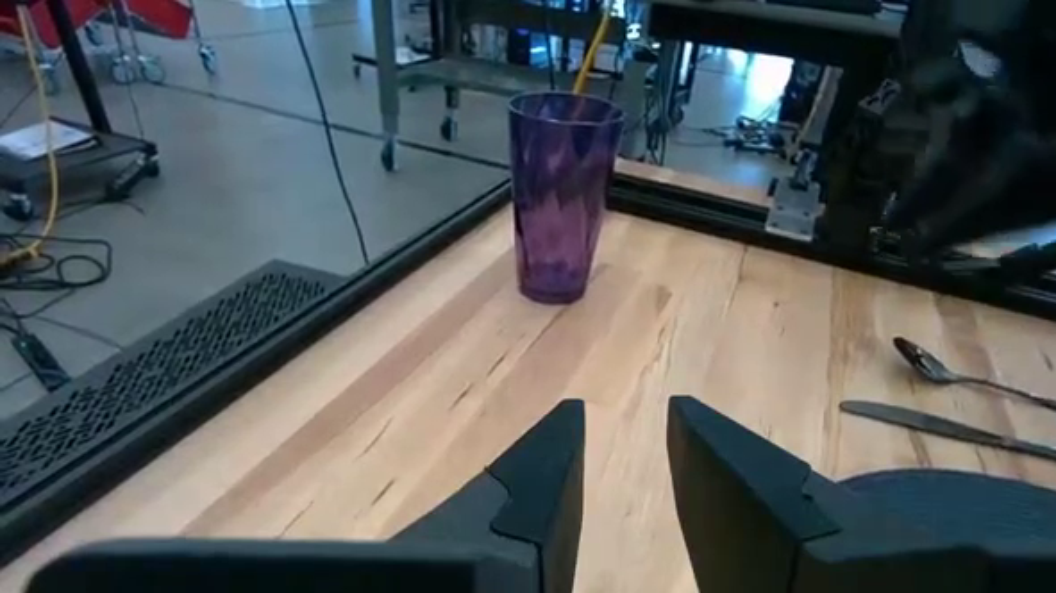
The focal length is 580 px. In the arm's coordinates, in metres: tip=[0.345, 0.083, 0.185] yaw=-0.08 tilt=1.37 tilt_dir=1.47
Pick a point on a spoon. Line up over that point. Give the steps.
Spoon: at (922, 363)
Going straight down, the gripper lands: below the image
Gap right in the image ≈ 0.281 m
Gap up in the image ≈ 0.293 m
Image right, in the arm's axes = (cos(yaw), sin(yaw)) = (cos(-0.08), sin(-0.08)) = (0.997, -0.080)
Image up, in the arm's axes = (-sin(yaw), cos(yaw)) = (0.080, 0.997)
Move = gap right * image right + gap up * image up = 0.281 * (0.997, -0.080) + 0.293 * (0.080, 0.997) = (0.304, 0.270) m
New position = tip + move = (0.345, 0.083) + (0.304, 0.270) = (0.649, 0.353) m
Distance to move = sqrt(0.304^2 + 0.270^2) = 0.407 m
Already lined up (within 0.02 m)? 0.407 >= 0.02, so no
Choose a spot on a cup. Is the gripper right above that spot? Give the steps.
Cup: at (563, 197)
Going straight down, the gripper lands: below the image
Gap right in the image ≈ -0.014 m
Gap up in the image ≈ 0.343 m
Image right, in the arm's axes = (cos(yaw), sin(yaw)) = (cos(-0.08), sin(-0.08)) = (0.997, -0.080)
Image up, in the arm's axes = (-sin(yaw), cos(yaw)) = (0.080, 0.997)
Move = gap right * image right + gap up * image up = -0.014 * (0.997, -0.080) + 0.343 * (0.080, 0.997) = (0.013, 0.343) m
New position = tip + move = (0.345, 0.083) + (0.013, 0.343) = (0.358, 0.426) m
Distance to move = sqrt(0.013^2 + 0.343^2) = 0.343 m
Lined up (within 0.02 m)? 0.343 >= 0.02, so no
